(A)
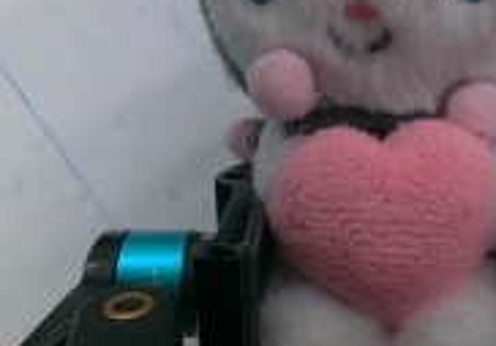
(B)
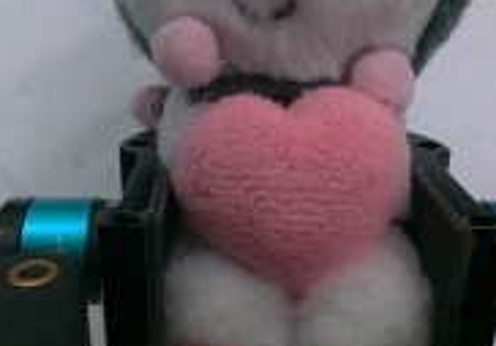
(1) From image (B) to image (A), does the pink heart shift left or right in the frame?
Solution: Right
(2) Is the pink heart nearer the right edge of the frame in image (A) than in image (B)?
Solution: Yes
